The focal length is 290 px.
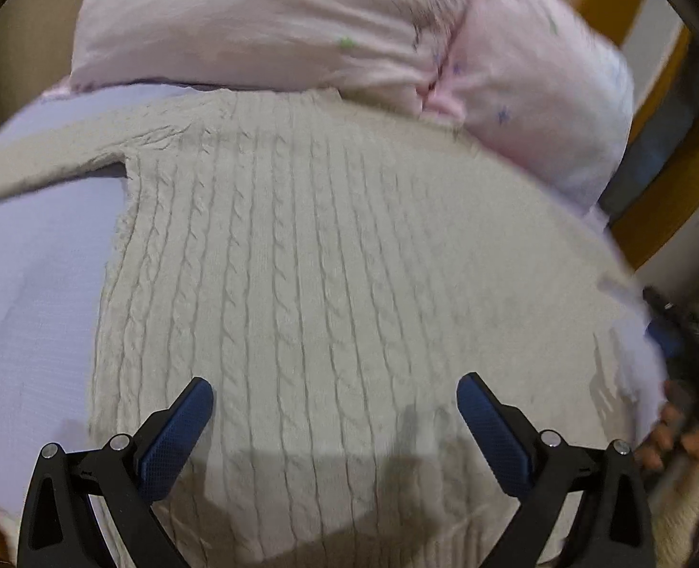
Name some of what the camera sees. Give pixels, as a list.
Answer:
- lavender bed sheet [16,289]
- beige cable-knit sweater [327,289]

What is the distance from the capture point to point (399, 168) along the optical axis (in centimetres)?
25.1

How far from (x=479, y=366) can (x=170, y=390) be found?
16.6 centimetres

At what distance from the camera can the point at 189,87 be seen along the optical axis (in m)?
0.24

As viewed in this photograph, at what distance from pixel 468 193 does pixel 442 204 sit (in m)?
0.05

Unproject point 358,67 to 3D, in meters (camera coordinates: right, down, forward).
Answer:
(0.014, -0.246, 0.271)

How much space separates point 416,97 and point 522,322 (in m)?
0.29

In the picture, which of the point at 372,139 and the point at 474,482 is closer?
the point at 474,482

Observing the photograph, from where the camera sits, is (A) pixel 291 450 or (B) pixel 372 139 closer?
(A) pixel 291 450

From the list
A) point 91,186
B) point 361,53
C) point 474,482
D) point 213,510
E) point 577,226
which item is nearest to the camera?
point 213,510

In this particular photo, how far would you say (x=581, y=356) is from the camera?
8.13 inches

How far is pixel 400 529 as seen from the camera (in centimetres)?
9.9

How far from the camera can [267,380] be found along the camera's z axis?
0.12 m

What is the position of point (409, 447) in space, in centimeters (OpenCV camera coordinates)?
(2.9, 7.6, 12.3)

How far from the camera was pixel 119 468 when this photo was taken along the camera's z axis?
1.80 inches

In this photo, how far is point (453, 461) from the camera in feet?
0.41

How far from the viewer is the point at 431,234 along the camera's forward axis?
213 millimetres

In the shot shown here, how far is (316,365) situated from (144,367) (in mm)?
79
